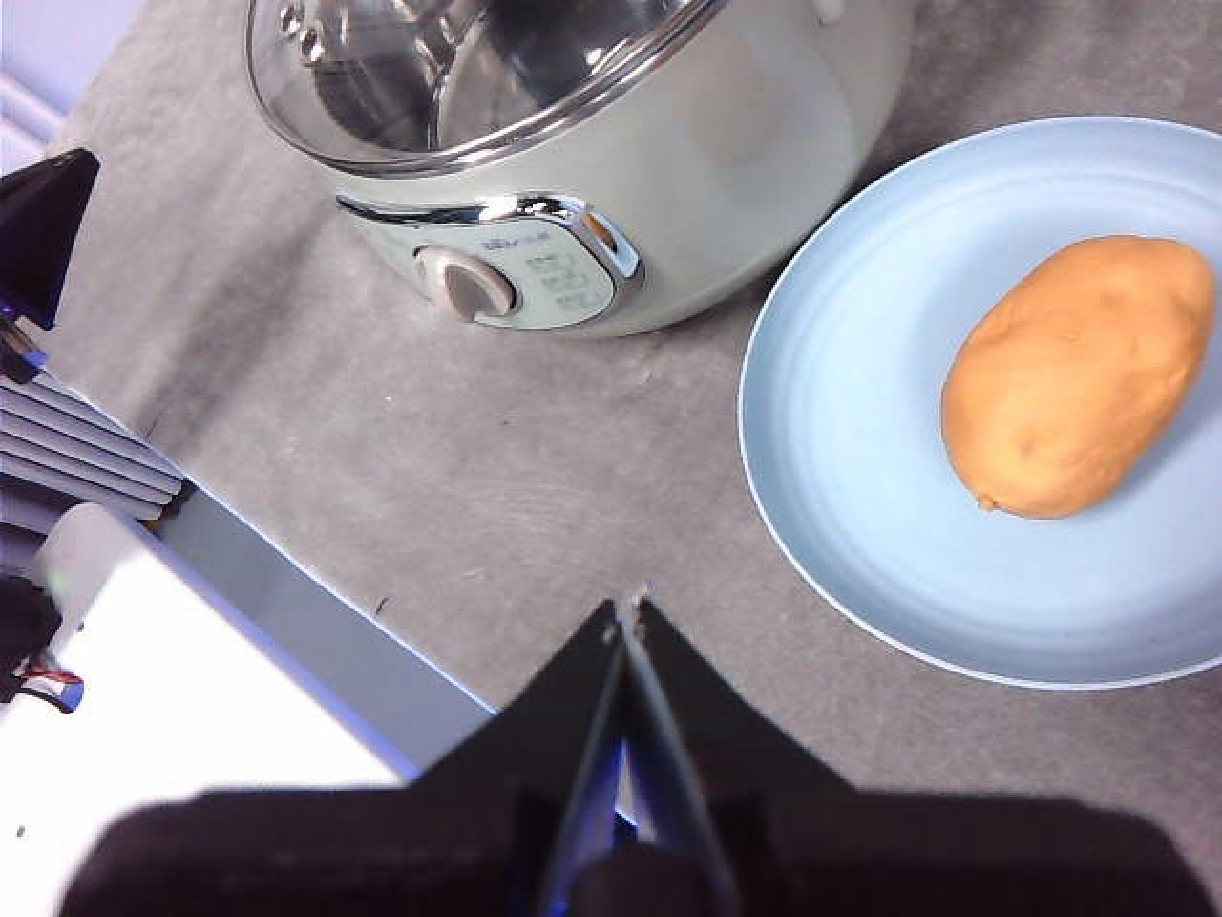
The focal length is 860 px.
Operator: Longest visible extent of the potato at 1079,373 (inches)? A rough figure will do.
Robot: About 4 inches.
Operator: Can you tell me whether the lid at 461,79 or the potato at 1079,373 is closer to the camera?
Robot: The potato.
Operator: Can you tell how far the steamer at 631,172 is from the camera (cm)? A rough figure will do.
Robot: About 28 centimeters.
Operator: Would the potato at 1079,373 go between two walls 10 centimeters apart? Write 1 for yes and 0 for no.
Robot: 1
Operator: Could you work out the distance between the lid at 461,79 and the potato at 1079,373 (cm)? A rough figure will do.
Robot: About 31 centimeters.
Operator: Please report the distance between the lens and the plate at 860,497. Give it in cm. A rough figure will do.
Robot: About 31 centimeters.
